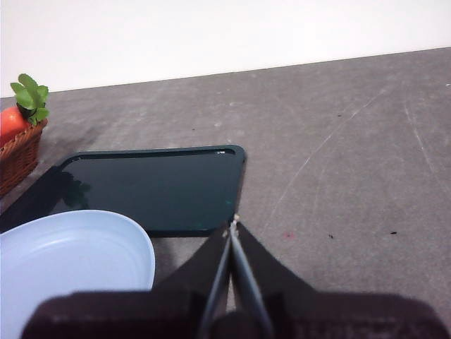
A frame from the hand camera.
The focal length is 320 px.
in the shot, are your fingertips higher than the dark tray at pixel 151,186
Nope.
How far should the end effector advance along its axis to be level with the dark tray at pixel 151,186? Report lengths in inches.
About 9.5 in.
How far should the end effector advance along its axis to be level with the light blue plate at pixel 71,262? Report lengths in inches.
About 5.7 in.
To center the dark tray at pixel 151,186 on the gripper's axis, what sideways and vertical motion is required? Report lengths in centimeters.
Left by 9.5 cm, down by 8.5 cm.
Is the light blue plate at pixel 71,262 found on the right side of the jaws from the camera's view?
Nope.
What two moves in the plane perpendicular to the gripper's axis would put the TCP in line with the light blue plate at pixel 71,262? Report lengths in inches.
Left by 5.9 in, down by 4.7 in.
